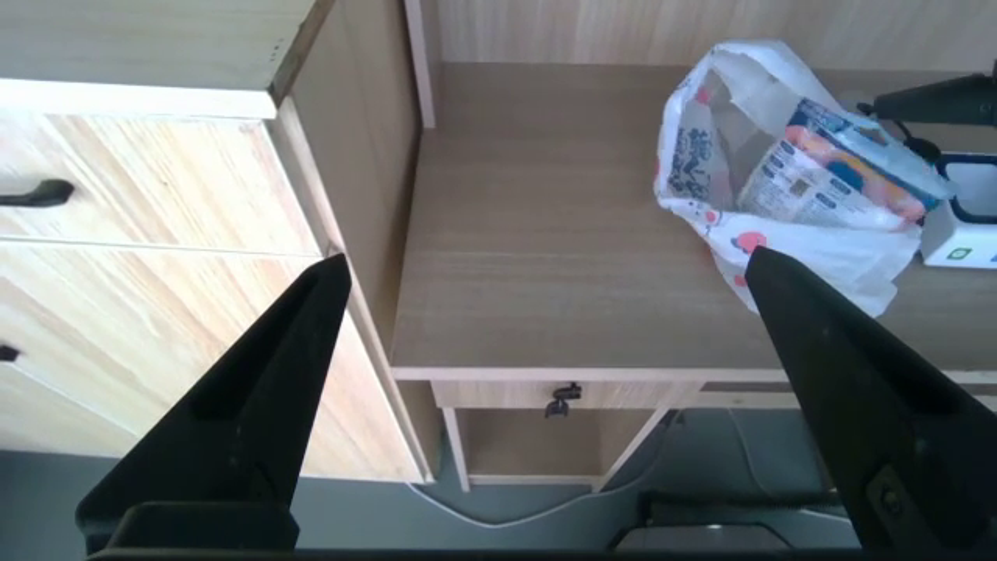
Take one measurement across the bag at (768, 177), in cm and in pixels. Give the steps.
Actual span ≈ 27.4 cm
Opposite edges: (672, 96), (891, 280)
Span in pixels = √((891 - 672)² + (280 - 96)²) = 286 px
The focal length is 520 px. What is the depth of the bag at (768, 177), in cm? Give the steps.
Depth = focal length · actual span / span in pixels = 520 · 27.4 / 286 = 49.8 cm
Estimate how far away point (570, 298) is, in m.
0.524
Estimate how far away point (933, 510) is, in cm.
7.3
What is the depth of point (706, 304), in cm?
52.4
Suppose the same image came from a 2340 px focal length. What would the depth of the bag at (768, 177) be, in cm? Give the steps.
Depth = focal length · actual span / span in pixels = 2340 · 27.4 / 286 = 224.2 cm
